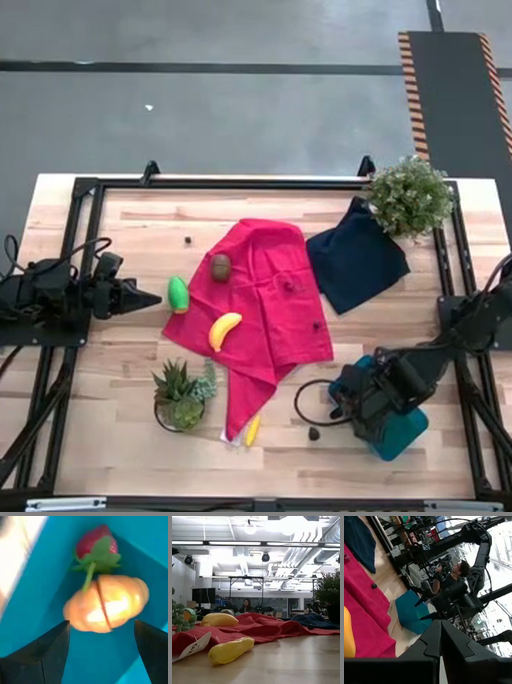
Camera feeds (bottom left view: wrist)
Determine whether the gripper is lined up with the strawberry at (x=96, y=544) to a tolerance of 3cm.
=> nope
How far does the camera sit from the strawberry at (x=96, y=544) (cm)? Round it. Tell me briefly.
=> Around 10cm.
